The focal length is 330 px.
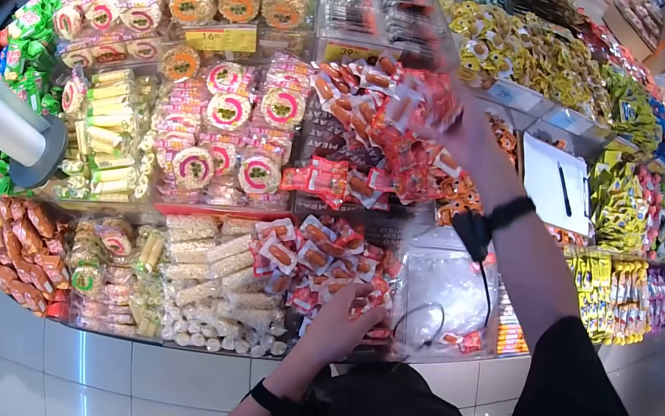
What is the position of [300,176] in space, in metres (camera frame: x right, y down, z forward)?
(-0.058, -0.058, 0.605)

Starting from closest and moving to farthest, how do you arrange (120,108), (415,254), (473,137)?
(473,137) < (120,108) < (415,254)

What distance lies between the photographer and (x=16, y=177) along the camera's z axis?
0.468 metres

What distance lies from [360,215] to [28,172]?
0.717 meters

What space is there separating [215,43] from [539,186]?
0.818 metres

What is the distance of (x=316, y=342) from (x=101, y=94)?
61.5 centimetres

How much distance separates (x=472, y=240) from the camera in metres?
0.398

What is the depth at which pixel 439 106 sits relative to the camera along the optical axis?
1.615 ft

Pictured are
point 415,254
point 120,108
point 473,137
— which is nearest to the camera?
point 473,137

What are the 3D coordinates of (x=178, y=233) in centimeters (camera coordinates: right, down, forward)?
(-32.4, 4.8, 64.2)

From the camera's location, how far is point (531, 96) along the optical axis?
655 millimetres

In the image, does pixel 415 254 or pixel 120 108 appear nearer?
pixel 120 108

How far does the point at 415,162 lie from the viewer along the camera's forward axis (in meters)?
0.591

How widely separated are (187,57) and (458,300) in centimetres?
86.3

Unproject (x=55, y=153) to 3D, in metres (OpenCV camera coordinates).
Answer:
(-0.558, -0.136, 0.495)

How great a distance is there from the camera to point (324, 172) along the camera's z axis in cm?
57.9

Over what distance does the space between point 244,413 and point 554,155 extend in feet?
3.003

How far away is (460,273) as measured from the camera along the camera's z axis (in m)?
0.859

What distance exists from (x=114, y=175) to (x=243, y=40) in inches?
14.13

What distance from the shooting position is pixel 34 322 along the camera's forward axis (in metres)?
1.055

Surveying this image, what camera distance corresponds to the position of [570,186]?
2.462ft
